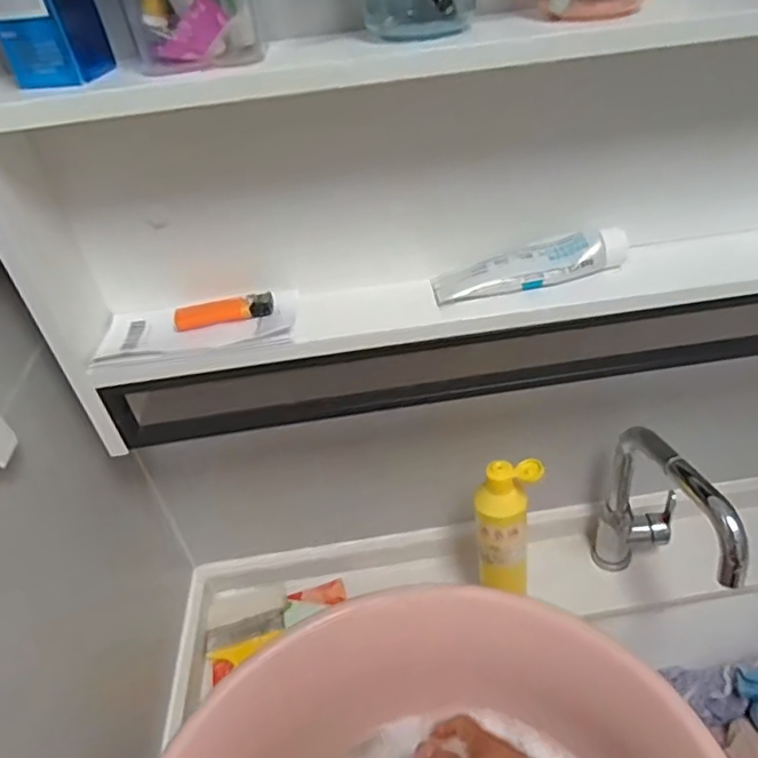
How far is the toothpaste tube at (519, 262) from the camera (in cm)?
54.3
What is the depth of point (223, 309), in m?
0.53
